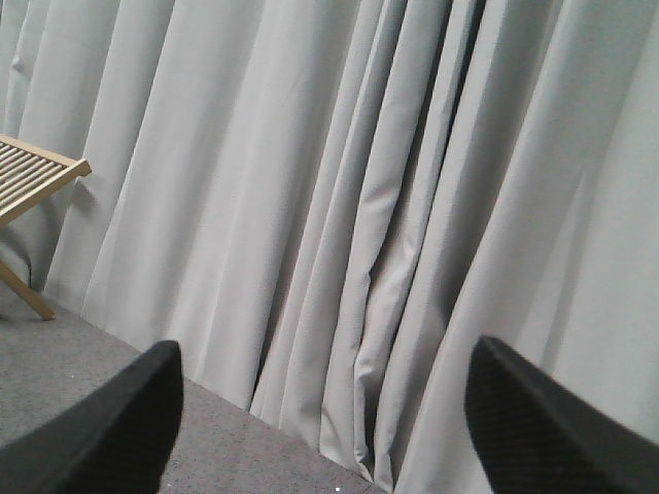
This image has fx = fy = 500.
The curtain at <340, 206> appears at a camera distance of 65.1cm.
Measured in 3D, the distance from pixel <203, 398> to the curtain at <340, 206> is 34.6cm.
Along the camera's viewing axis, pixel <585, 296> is 57.6cm out.
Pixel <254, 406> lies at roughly 73.3cm from the camera.
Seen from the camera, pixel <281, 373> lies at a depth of 70.1cm.
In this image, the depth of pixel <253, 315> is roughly 72.7cm.
